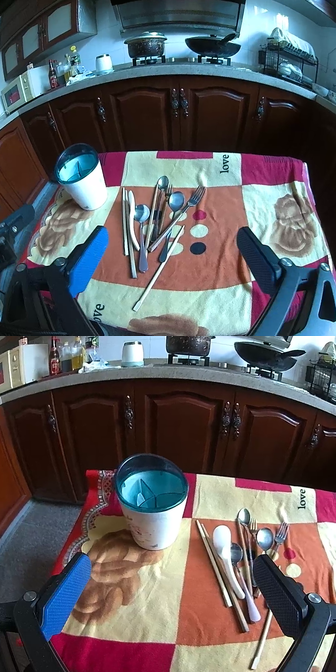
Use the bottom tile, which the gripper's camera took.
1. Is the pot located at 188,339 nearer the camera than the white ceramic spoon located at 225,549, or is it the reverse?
The white ceramic spoon
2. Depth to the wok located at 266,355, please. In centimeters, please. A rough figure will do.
Approximately 63 cm
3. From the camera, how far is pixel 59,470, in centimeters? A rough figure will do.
Approximately 98 cm
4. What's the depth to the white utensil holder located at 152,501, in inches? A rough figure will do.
Approximately 13 in
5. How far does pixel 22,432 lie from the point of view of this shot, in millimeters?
Approximately 822 mm
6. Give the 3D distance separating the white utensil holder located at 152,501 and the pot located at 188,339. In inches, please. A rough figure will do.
Approximately 31 in
